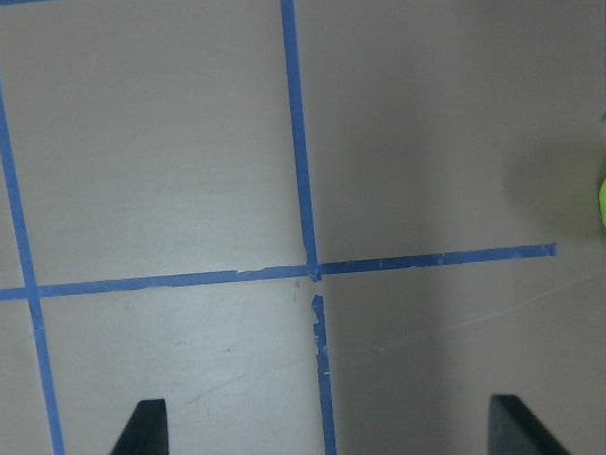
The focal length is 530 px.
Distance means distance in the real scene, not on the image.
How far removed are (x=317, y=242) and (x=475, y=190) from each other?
0.436 ft

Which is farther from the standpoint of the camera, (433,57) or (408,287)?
(408,287)

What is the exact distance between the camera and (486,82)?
0.413m

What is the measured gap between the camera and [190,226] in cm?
43.2

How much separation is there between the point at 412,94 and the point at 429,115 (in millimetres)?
21

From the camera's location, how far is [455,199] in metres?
0.427

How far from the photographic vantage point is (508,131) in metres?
0.419

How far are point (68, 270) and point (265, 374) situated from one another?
0.619 feet

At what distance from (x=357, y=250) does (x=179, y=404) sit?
8.06 inches

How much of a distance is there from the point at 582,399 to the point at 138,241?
0.396 m

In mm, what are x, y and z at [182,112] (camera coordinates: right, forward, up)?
(-96, 418, 92)

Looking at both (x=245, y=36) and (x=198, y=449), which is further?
(x=198, y=449)

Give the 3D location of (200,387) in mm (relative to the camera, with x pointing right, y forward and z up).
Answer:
(-88, 455, -138)

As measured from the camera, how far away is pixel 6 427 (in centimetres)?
46.2

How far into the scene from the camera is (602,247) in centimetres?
43.3

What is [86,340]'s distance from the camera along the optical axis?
44.9 centimetres

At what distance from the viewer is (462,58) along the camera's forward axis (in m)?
0.410

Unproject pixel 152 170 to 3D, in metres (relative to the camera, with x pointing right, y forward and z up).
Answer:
(-0.122, 0.425, 0.047)

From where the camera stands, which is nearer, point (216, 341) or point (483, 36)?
point (483, 36)

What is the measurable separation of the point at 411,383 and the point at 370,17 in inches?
11.84

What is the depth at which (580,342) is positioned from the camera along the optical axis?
44.6 cm
